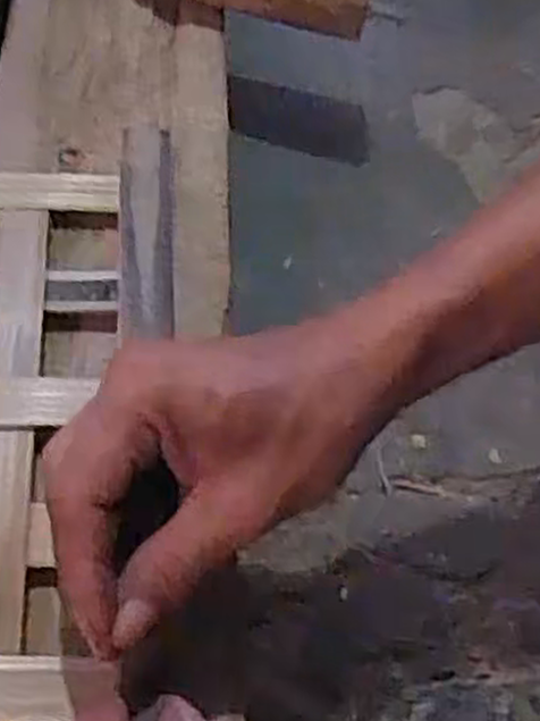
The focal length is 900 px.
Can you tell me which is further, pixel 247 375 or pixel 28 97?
pixel 28 97

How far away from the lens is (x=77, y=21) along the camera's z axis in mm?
468

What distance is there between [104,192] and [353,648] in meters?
0.222

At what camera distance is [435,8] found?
61.1cm

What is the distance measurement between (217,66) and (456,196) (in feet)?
0.514

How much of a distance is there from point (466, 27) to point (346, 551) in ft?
1.230

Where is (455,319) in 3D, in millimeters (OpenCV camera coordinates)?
(59, -14, 295)

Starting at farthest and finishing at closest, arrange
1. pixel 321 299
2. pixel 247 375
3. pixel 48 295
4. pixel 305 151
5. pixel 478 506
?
pixel 305 151
pixel 321 299
pixel 478 506
pixel 48 295
pixel 247 375

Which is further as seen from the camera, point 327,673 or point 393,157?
point 393,157

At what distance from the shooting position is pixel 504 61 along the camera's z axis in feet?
1.905

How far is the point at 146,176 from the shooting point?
39.9cm

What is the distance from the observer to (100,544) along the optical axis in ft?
0.875

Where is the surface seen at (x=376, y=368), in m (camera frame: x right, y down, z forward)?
(0.033, 0.002, 0.293)

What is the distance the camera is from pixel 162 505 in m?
0.311

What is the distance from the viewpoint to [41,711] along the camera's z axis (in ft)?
0.970

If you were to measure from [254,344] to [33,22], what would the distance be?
0.271 m

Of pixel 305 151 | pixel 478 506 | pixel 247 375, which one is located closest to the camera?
pixel 247 375

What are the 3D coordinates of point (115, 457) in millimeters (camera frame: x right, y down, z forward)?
(-46, 28, 266)

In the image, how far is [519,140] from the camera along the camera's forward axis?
547 mm

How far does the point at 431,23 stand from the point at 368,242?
0.203m

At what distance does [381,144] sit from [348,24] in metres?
0.081

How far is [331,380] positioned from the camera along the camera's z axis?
0.288 metres

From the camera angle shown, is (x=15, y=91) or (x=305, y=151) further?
(x=305, y=151)
